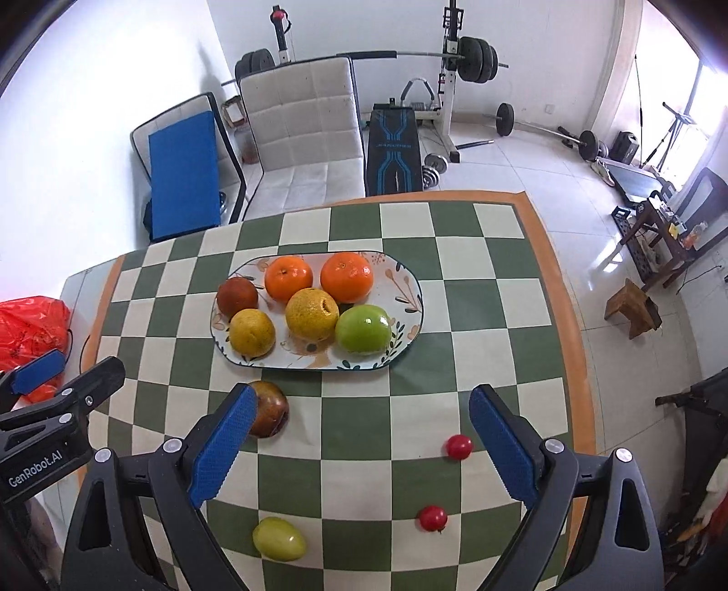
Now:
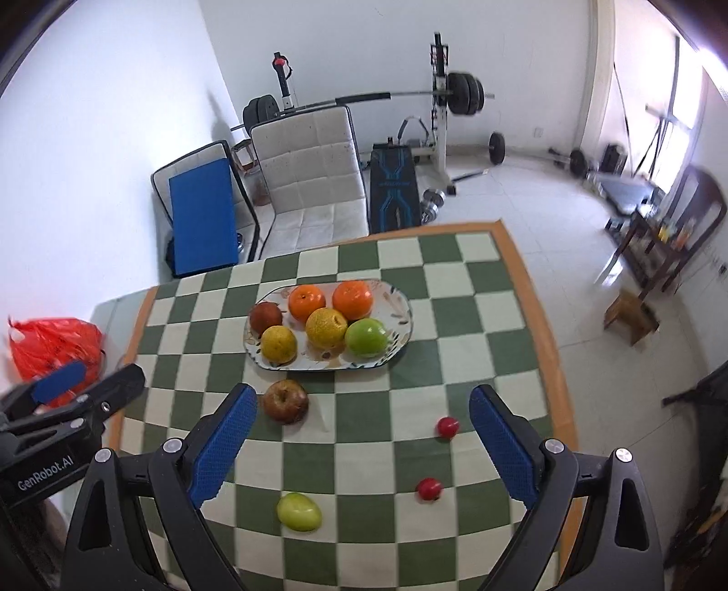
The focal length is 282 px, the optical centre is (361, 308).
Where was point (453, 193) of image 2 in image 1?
[456, 161]
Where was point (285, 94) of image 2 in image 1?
[282, 49]
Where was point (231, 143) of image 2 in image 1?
[220, 97]
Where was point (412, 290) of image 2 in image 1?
[421, 268]
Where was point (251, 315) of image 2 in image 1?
[220, 294]
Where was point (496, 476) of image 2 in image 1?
[508, 498]
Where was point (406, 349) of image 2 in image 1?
[412, 345]
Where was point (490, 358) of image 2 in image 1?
[512, 361]
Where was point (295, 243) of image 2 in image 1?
[283, 204]
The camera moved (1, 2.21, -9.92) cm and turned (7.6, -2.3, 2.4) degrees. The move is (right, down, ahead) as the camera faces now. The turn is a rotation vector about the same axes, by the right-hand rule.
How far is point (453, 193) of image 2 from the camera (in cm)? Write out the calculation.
Same point in image 1: (456, 161)
Lens distortion: too large to triangulate
Depth by eye ≈ 174.4 cm
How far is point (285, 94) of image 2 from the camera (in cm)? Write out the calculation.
Same point in image 1: (282, 49)
Lens distortion: too large to triangulate
Depth by eye ≈ 134.8 cm
